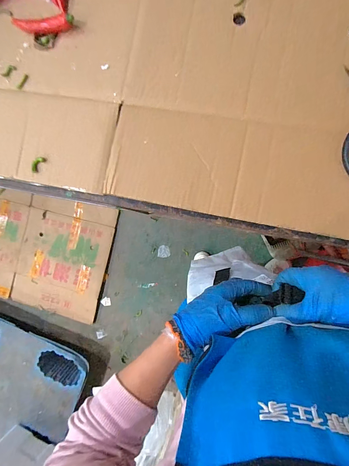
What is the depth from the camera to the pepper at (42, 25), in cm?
40.7
